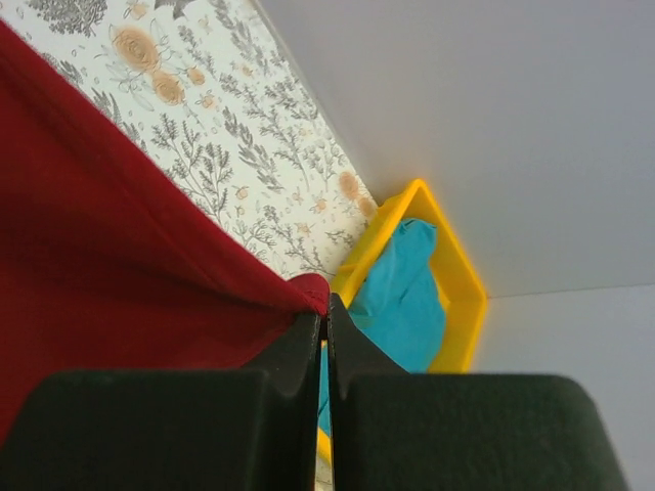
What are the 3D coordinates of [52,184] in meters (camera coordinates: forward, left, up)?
(0.163, 0.113, 0.027)

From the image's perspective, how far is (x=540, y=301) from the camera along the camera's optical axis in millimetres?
591

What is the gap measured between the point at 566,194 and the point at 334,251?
29.2 cm

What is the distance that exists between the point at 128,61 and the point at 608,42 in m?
0.447

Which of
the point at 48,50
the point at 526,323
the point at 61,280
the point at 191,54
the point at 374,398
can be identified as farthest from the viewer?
the point at 526,323

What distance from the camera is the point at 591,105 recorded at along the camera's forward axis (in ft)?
1.365

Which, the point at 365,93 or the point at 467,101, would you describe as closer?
the point at 467,101

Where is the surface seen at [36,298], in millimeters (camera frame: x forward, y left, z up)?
(177, 130, -21)

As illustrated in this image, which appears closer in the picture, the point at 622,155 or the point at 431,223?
the point at 622,155

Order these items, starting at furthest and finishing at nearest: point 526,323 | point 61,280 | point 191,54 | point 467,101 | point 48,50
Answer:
1. point 526,323
2. point 467,101
3. point 191,54
4. point 48,50
5. point 61,280

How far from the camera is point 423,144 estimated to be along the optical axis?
1.754 feet

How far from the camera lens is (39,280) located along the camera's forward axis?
0.176 metres

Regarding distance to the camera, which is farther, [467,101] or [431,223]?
[431,223]

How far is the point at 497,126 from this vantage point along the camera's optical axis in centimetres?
47.4

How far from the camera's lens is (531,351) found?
0.535m

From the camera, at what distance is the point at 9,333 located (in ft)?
0.573

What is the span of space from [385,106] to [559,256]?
0.311m

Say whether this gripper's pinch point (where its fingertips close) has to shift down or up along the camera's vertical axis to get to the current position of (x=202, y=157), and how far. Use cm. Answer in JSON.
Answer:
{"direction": "up", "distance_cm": 11.1}

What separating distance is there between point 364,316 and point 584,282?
35.2cm

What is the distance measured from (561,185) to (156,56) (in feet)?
1.543

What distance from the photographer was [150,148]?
359 millimetres

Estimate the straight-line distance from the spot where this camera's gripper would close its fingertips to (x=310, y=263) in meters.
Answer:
0.326

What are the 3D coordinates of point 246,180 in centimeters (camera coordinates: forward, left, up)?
(42.8, 8.7, 7.4)

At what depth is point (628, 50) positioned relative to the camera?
1.228ft

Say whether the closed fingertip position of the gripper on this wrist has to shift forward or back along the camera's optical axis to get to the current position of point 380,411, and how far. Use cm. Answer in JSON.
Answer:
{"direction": "back", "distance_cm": 11.7}

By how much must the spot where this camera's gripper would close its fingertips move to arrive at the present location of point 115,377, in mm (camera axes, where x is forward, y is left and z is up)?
(-115, 17, 8)

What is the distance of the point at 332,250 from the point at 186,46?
273 mm
